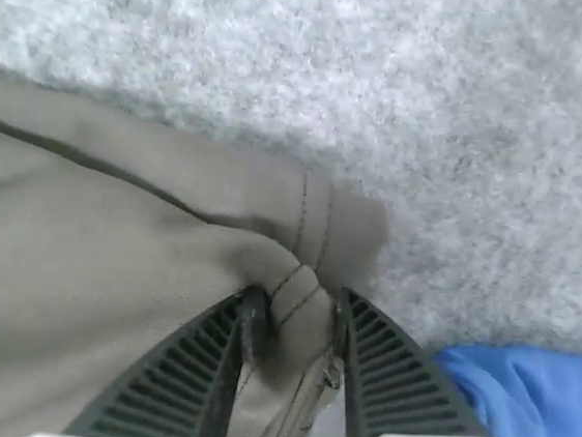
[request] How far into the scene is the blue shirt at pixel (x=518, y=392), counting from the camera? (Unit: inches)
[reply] About 5.8 in.
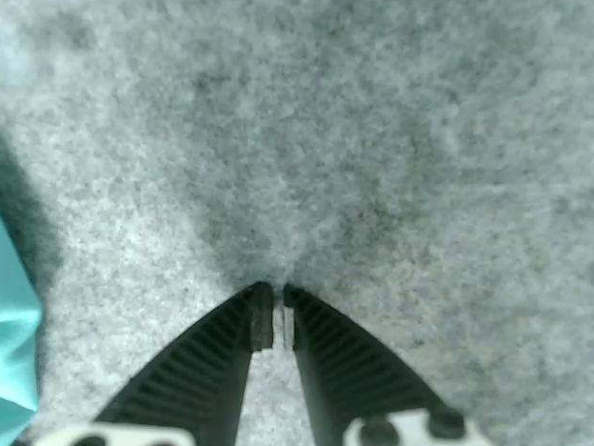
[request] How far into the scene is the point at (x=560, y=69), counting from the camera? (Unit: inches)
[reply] About 4.8 in.
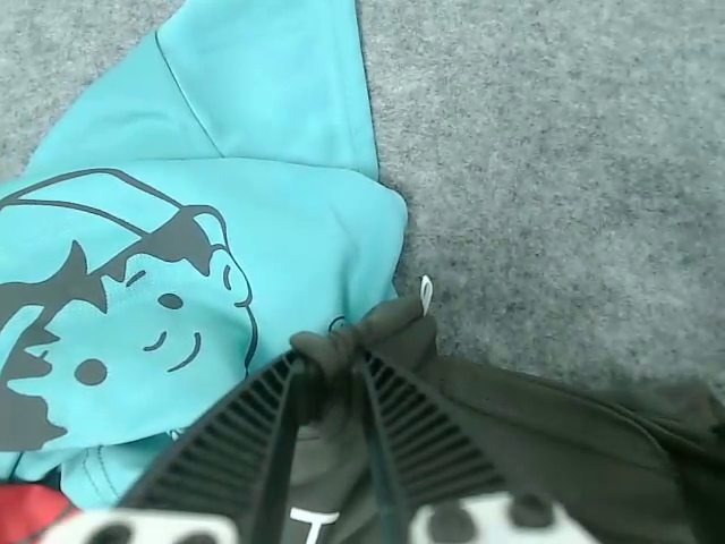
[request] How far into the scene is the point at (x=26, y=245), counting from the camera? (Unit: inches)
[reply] About 8.3 in.
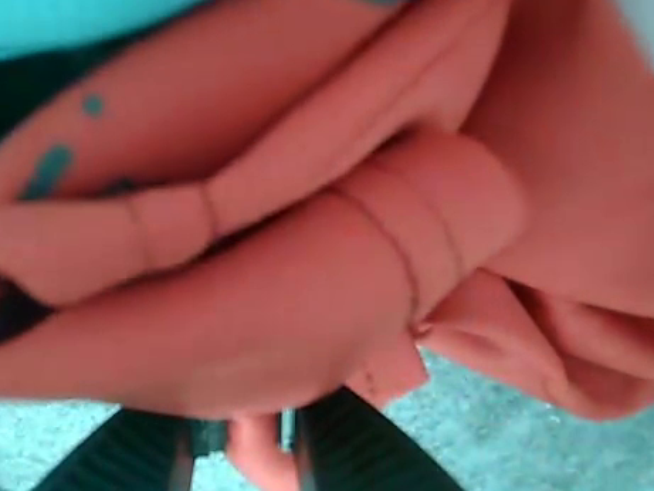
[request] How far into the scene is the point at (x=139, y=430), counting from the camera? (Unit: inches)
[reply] About 4.1 in.
